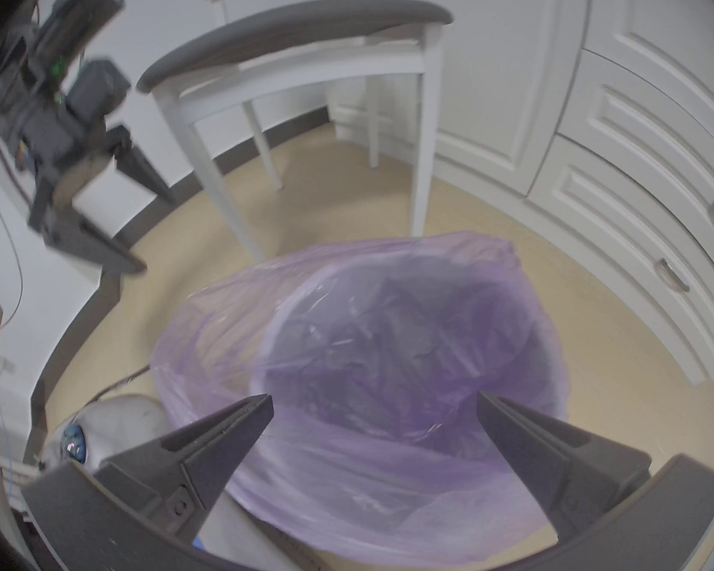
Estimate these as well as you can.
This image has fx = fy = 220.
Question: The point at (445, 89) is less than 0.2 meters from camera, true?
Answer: nope

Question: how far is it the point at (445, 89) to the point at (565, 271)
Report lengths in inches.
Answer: roughly 21.1 inches

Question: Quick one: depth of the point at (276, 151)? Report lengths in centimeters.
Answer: Maybe 87.5 centimeters.

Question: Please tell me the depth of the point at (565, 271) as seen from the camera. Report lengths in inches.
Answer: Somewhere near 16.2 inches.

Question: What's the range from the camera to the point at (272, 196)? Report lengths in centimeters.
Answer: The camera is 68.2 centimeters from the point at (272, 196).

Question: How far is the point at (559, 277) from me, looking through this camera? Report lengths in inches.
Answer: Around 16.0 inches.

